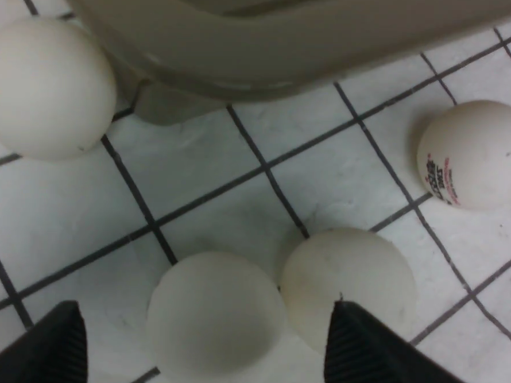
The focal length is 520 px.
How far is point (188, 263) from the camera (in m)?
0.145
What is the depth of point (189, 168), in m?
0.184
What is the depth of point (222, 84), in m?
0.092
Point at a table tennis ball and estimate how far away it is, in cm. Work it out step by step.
Pixel: (46, 82)
Edge pixels: (45, 18), (45, 159)
Size in pixels = 159 − 18 = 141 px
Real size ≈ 4.1 cm
Distance = focal length × real size ÷ size in pixels = 520 × 4.1 ÷ 141 = 15.1 cm
